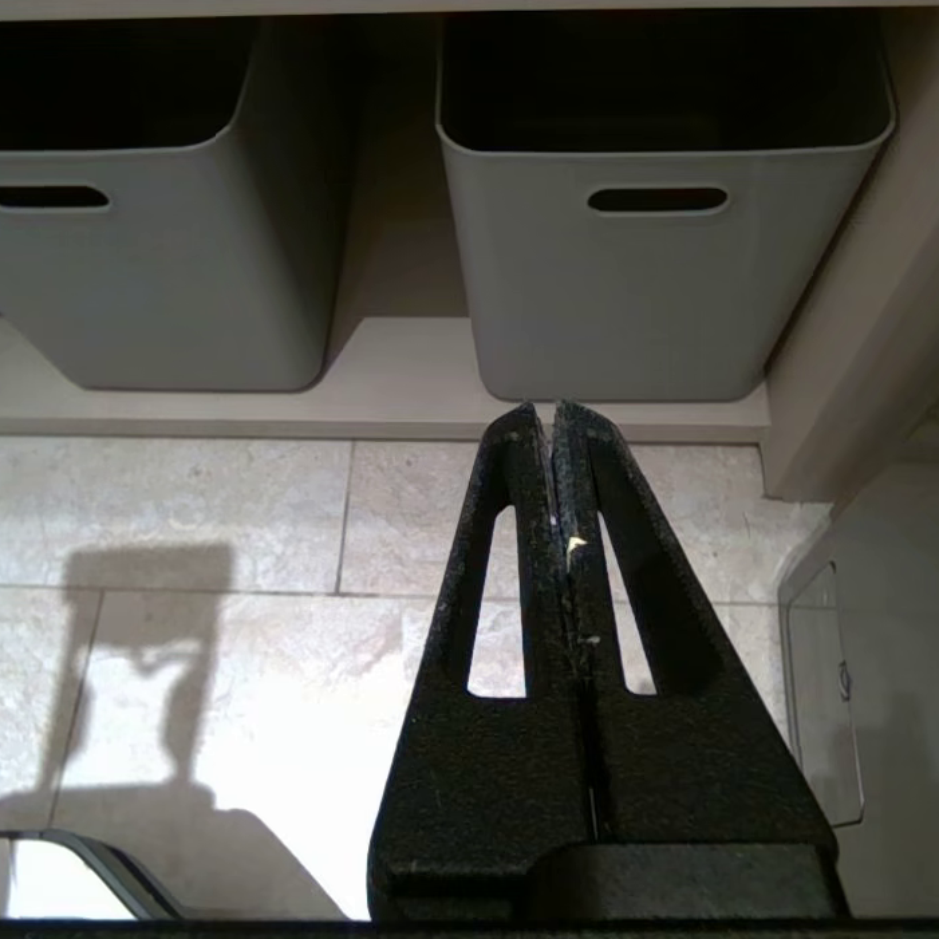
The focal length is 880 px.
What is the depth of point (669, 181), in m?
0.480
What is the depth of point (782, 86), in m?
0.618
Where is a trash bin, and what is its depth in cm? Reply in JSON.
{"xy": [618, 224], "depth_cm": 51.5}
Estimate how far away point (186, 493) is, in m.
0.750
